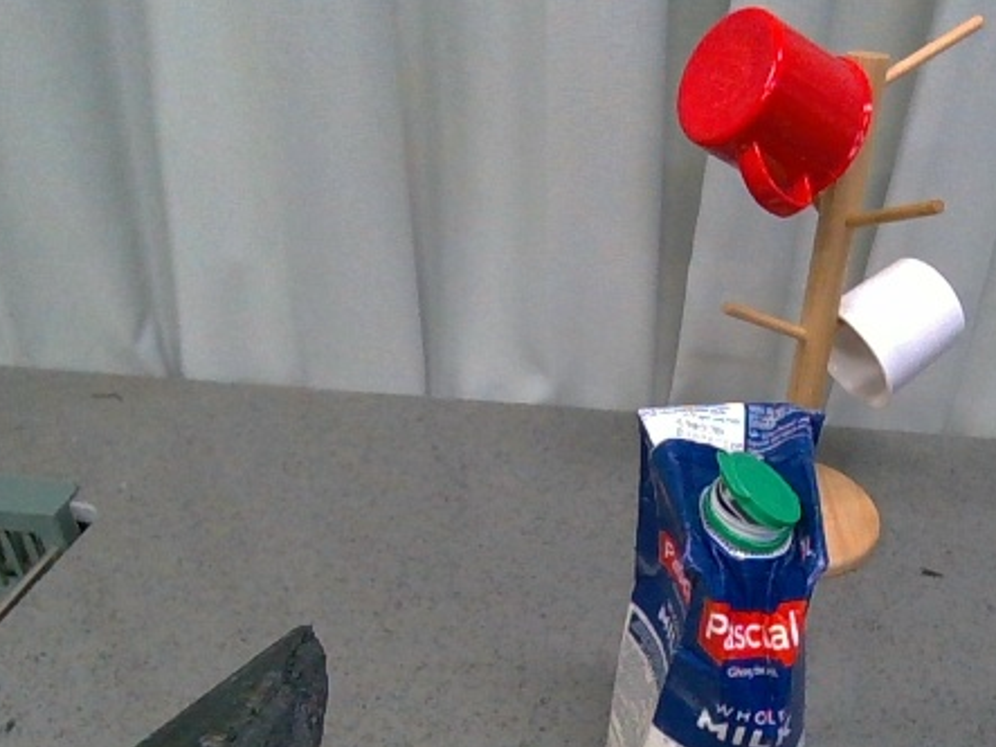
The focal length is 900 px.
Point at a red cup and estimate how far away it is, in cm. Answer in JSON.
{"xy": [770, 102], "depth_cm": 40.2}
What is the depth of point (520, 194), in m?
0.641
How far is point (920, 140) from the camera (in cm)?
59.0
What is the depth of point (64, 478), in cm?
61.0
